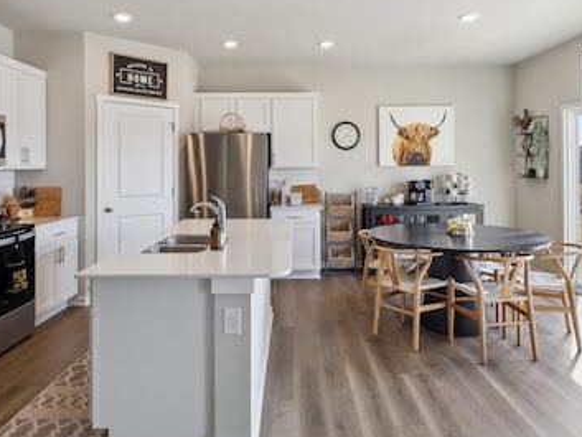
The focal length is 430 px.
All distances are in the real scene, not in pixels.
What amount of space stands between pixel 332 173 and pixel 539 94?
2.68 m

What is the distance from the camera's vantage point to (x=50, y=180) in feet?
13.8

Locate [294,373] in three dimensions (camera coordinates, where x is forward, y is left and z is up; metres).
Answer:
(2.96, -0.03, -1.00)

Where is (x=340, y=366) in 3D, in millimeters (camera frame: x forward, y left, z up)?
(3049, -341, -987)

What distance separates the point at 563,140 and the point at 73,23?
16.8 feet

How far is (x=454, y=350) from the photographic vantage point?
10.8ft

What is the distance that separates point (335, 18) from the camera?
3.65 meters

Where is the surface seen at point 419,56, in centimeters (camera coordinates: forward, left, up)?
(497, -156, 197)

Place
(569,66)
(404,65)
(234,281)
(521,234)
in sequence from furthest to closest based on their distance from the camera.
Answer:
1. (404,65)
2. (569,66)
3. (521,234)
4. (234,281)

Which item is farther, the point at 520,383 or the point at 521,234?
the point at 521,234

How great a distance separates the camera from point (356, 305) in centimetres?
428

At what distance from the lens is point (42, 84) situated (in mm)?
4050

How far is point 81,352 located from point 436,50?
14.8 ft

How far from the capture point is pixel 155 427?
223cm

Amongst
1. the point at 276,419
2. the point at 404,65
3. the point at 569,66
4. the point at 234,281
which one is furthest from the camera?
the point at 404,65

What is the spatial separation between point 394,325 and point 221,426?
79.8 inches

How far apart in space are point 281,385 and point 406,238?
5.01ft

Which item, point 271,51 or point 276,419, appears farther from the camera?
point 271,51

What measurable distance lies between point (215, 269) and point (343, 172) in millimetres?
3844

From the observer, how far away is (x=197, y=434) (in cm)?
223

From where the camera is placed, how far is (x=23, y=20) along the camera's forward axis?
3.72m

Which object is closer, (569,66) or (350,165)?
(569,66)

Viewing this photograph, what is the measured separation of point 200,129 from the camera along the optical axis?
17.2 feet
